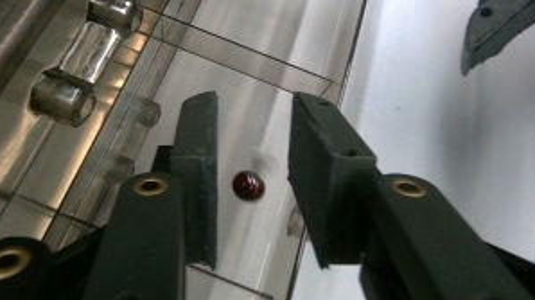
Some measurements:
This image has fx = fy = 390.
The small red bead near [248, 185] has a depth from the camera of 14.6 centimetres.
